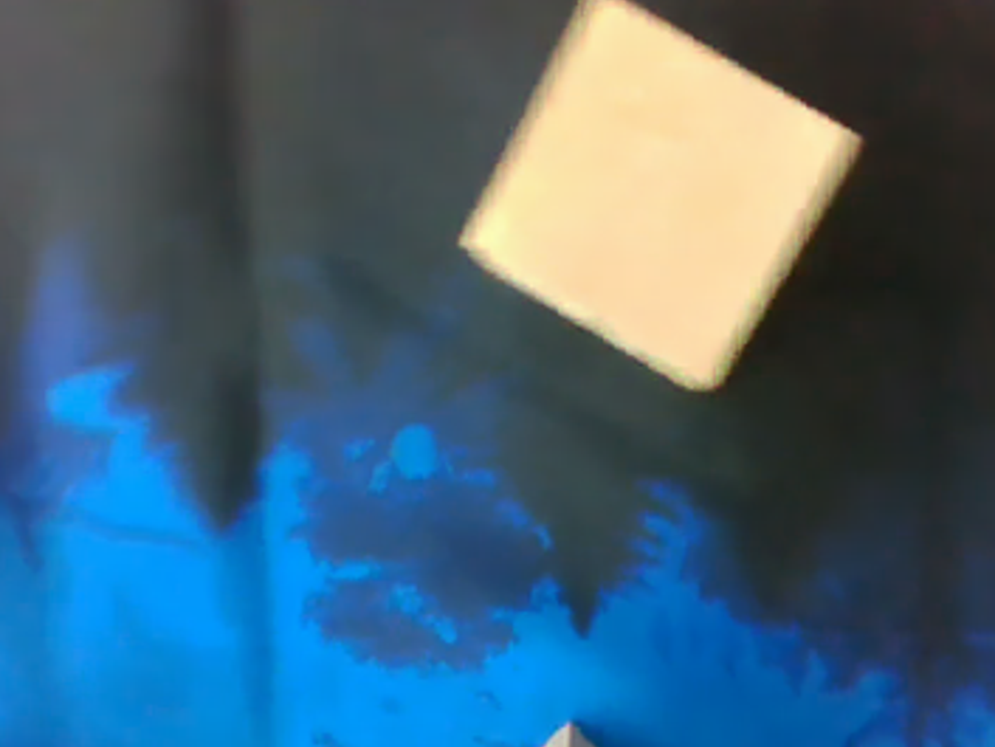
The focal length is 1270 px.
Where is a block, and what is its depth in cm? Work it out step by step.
Position in the image: (672, 170)
Edge pixels: (525, 117), (788, 271)
Apparent span = sqrt((788 - 525)**2 + (271 - 117)**2) = 305 px
Actual span ~ 6.3 cm
Distance from the camera = focal length * actual span / apparent span = 1270 * 6.3 / 305 = 26.2 cm
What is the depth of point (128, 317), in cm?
33.7
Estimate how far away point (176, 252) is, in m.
0.334
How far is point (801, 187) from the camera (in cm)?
26.0
